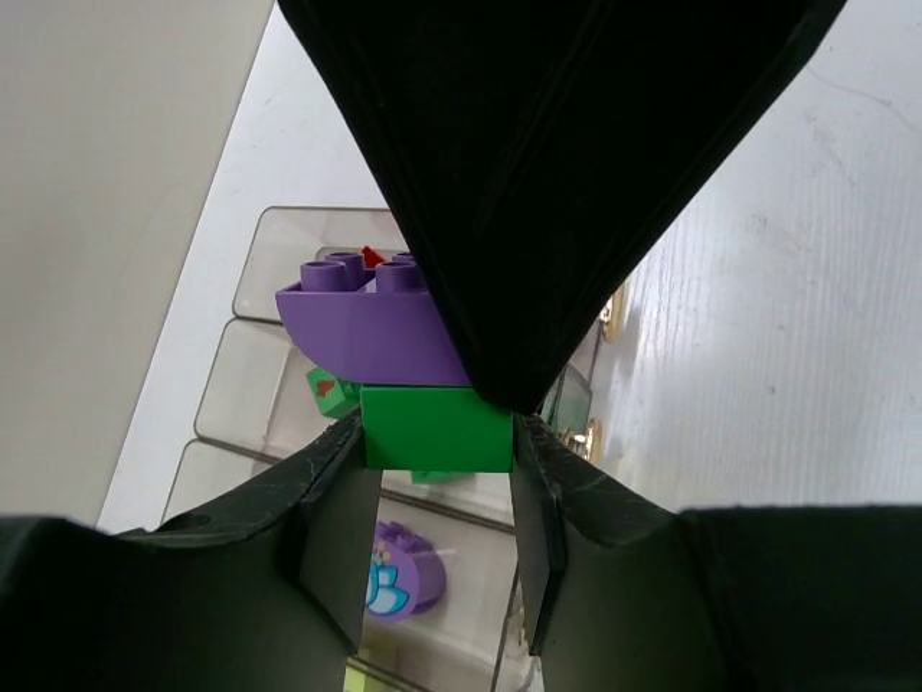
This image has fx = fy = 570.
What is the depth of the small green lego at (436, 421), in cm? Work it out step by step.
Physical size ≈ 1.8 cm
Opposite edges: (435, 470), (437, 386)
Apparent size = sqrt((437 - 435)^2 + (470 - 386)^2) = 84 px
Distance from the camera = focal length * physical size / apparent size = 570 * 1.8 / 84 = 12.2 cm
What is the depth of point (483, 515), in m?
0.323
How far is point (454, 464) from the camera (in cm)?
11.8
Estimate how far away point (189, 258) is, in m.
0.485
